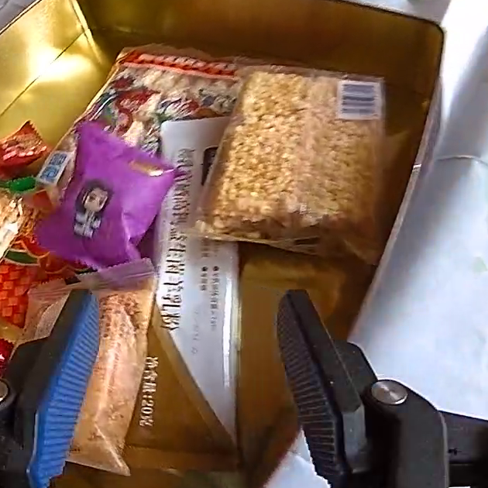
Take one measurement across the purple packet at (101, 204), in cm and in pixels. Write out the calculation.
Actual size ≈ 5.9 cm
Edge pixels: (76, 265), (128, 144)
Size in pixels = √((128 − 76)² + (265 − 144)²) = 132 px
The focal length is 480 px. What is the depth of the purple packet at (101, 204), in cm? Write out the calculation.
Depth = focal length × actual size ÷ size in pixels = 480 × 5.9 ÷ 132 = 21.5 cm
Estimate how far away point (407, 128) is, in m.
0.233
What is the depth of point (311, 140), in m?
0.205
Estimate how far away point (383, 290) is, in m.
0.187
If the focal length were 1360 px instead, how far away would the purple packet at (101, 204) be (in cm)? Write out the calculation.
Depth = focal length × actual size ÷ size in pixels = 1360 × 5.9 ÷ 132 = 60.8 cm
